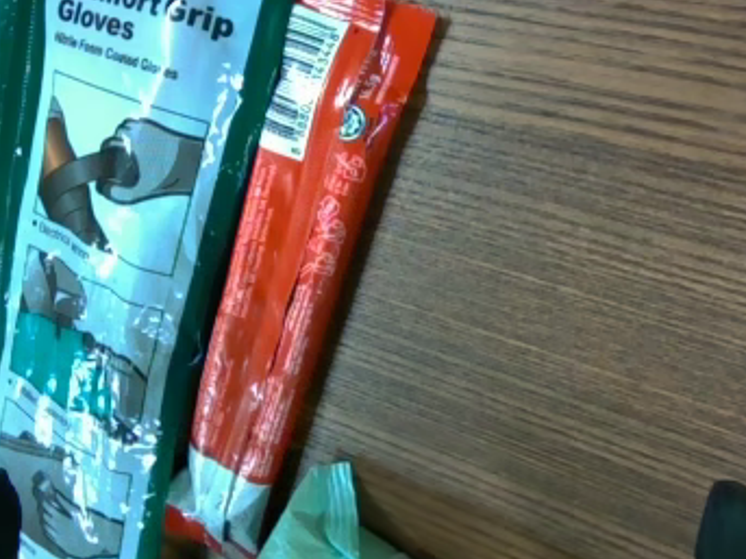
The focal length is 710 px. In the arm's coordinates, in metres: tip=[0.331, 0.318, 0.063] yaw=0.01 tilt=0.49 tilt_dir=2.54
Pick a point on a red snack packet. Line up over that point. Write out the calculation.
Red snack packet: at (357, 31)
Going straight down, the gripper lands at: (486, 363)
Gap right in the picture ~ -0.029 m
Gap up in the picture ~ 0.073 m
Picture right, in the arm's axes = (cos(yaw), sin(yaw)) = (cos(0.01), sin(0.01)) = (1.000, 0.010)
Picture up, in the arm's axes = (-sin(yaw), cos(yaw)) = (-0.010, 1.000)
Move = gap right * picture right + gap up * picture up = -0.029 * (1.000, 0.010) + 0.073 * (-0.010, 1.000) = (-0.030, 0.073) m
New position = tip + move = (0.331, 0.318) + (-0.030, 0.073) = (0.301, 0.391) m
Distance to move = sqrt((-0.030)**2 + 0.073**2) = 0.079 m
Lined up before the move (within 0.02 m)? 0.079 >= 0.02, so no
